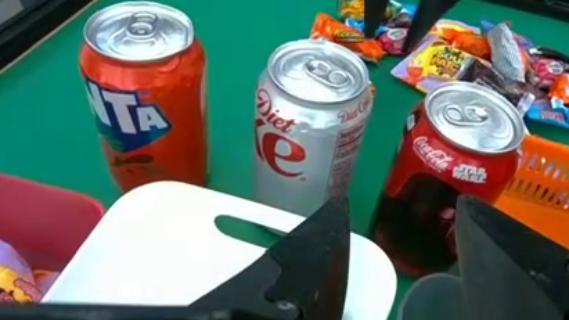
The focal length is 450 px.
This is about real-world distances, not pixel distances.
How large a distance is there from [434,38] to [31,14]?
390 millimetres

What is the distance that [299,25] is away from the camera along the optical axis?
49.0cm

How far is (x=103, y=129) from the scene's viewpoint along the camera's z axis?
26.6 centimetres

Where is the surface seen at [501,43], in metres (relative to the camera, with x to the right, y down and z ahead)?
(0.220, -0.118, 0.424)

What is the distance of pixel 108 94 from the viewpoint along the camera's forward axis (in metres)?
0.240

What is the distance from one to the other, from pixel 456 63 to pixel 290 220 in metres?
0.293

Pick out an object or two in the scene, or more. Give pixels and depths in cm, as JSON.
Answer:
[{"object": "orange can", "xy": [143, 92], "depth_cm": 23.8}, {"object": "red can", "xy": [452, 169], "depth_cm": 21.3}, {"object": "silver can", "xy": [312, 129], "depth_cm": 22.7}]

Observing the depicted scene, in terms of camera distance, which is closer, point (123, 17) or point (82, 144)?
point (123, 17)

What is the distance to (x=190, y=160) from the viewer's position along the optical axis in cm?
29.3

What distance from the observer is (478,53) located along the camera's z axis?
0.447 metres

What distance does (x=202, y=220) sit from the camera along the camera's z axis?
0.789 feet

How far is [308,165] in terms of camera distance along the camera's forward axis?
0.801 ft

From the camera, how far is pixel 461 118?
0.721 feet

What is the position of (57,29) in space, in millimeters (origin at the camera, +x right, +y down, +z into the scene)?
(-210, -122, 444)

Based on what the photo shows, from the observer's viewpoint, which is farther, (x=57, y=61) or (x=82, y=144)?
(x=57, y=61)

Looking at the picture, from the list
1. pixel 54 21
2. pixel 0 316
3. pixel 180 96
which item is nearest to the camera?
pixel 0 316

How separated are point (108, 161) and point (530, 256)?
0.268 m

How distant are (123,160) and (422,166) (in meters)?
0.173
